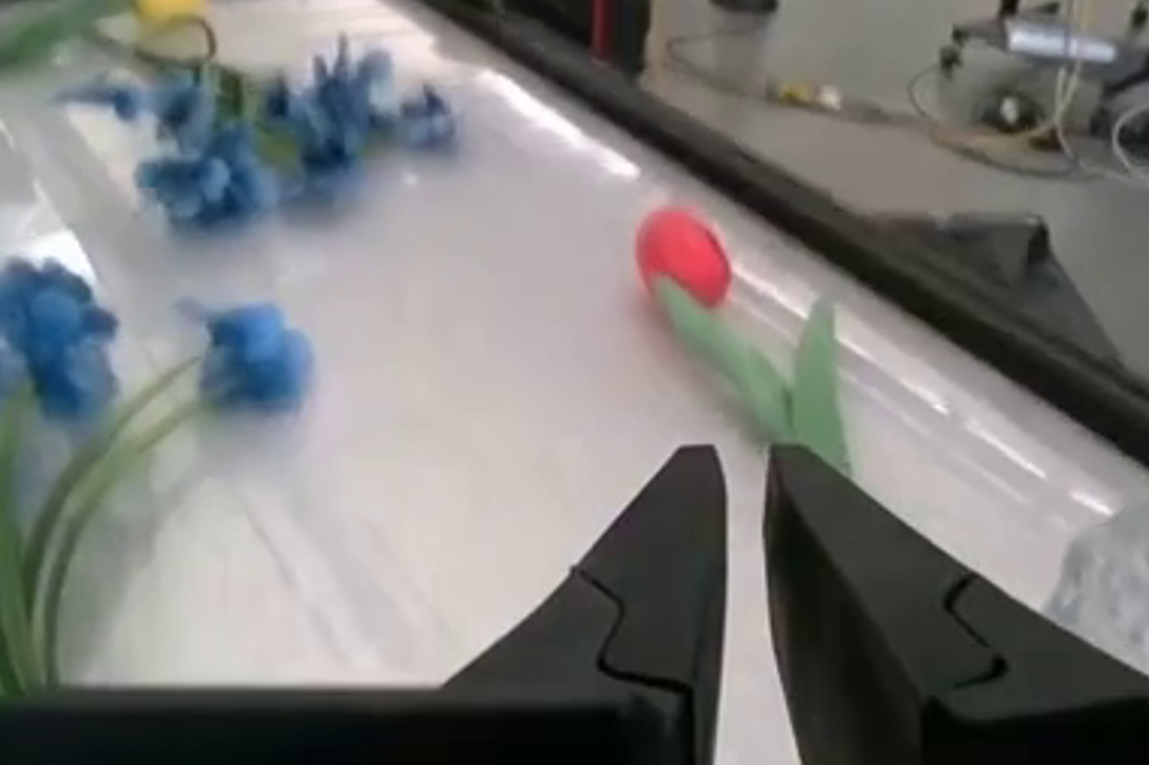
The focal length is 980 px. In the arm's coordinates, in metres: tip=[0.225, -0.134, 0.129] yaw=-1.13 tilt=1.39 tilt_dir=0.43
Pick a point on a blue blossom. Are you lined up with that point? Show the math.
Blue blossom: at (46, 319)
Going straight down, the gripper lands: below the image
Offset right in the image ≈ -0.173 m
Offset up in the image ≈ 0.146 m
Image right, in the arm's axes = (cos(yaw), sin(yaw)) = (cos(-1.13), sin(-1.13)) = (0.427, -0.904)
Image up, in the arm's axes = (-sin(yaw), cos(yaw)) = (0.904, 0.427)
Move = offset right · image right + offset up · image up = -0.173 · (0.427, -0.904) + 0.146 · (0.904, 0.427) = (0.058, 0.219) m
Target = tip + move = (0.225, -0.134) + (0.058, 0.219) = (0.283, 0.085) m
Length of the move = √(0.058² + 0.219²) = 0.227 m
Lined up (within 0.02 m)? 0.227 ≥ 0.02, so no
